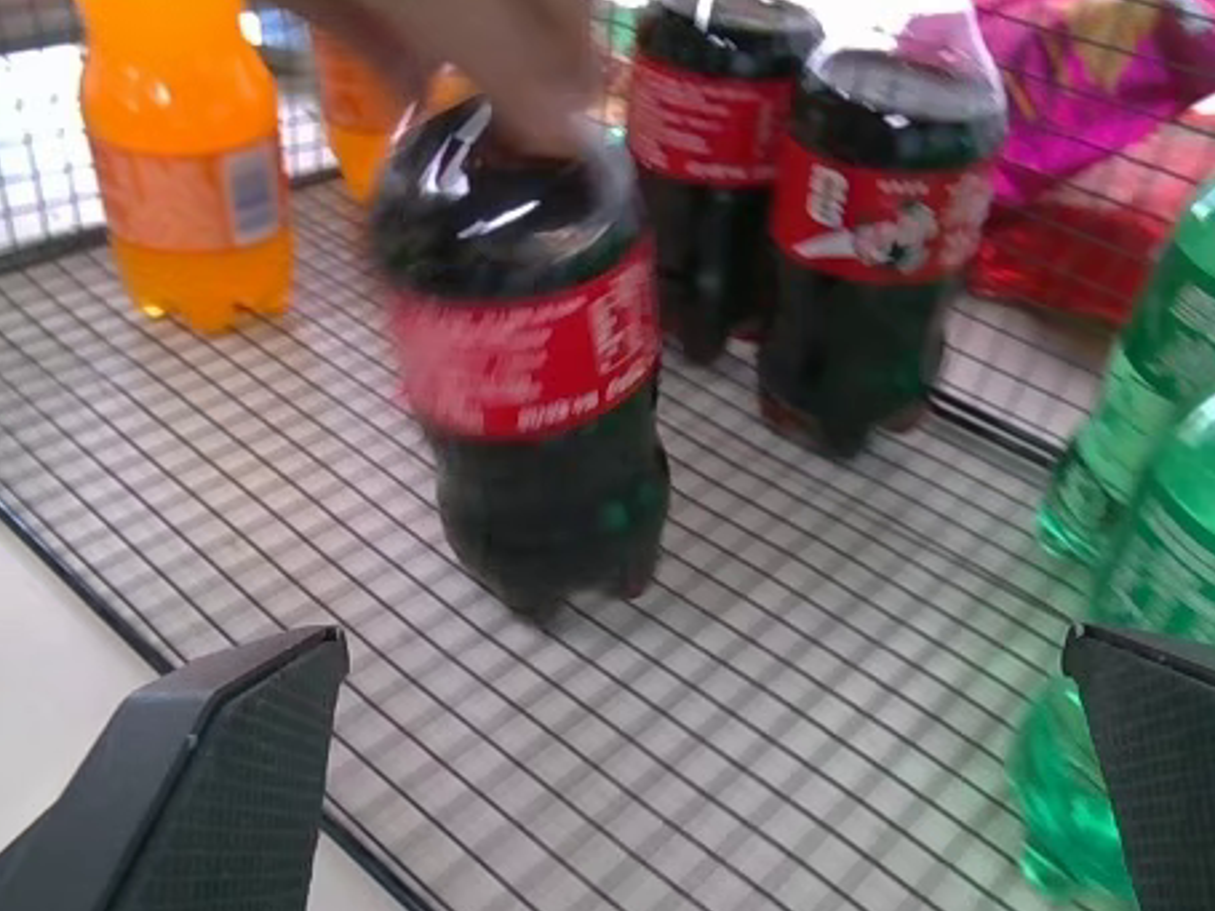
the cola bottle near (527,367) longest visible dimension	123 millimetres
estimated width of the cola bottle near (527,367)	61 millimetres
